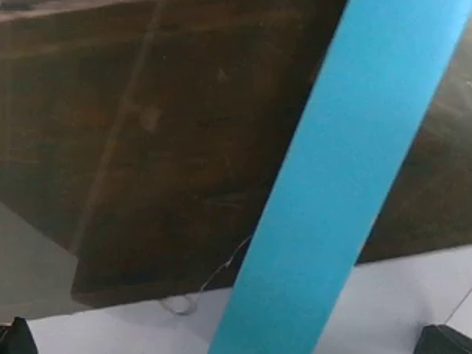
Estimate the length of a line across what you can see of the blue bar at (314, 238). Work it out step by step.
Real size ≈ 2.1 cm
Edges: (264, 215), (356, 258)
Size in the image = sqrt((356 - 264)^2 + (258 - 215)^2) = 102 px
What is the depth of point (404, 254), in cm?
14.9
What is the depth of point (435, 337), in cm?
13.8
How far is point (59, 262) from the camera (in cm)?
16.6
